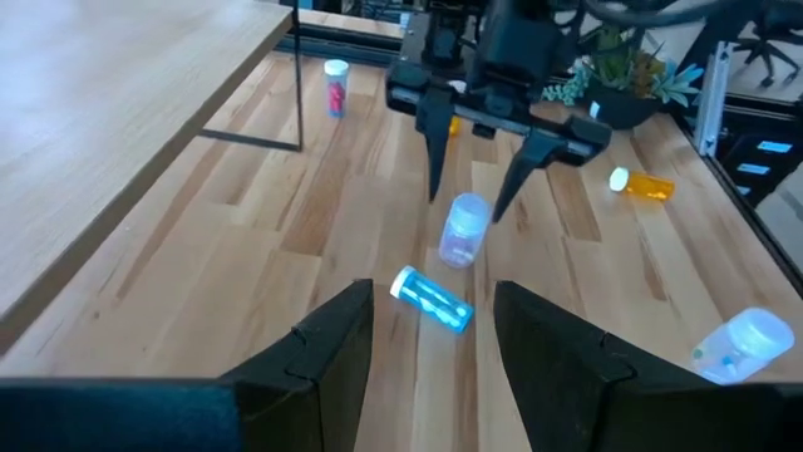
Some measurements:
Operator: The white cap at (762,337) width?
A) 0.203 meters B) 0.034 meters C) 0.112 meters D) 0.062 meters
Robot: B
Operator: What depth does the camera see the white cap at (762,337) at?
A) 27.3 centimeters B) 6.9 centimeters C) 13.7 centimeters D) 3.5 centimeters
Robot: A
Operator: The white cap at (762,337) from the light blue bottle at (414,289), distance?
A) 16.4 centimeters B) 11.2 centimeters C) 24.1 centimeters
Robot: C
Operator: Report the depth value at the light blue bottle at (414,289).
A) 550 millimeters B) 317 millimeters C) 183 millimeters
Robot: B
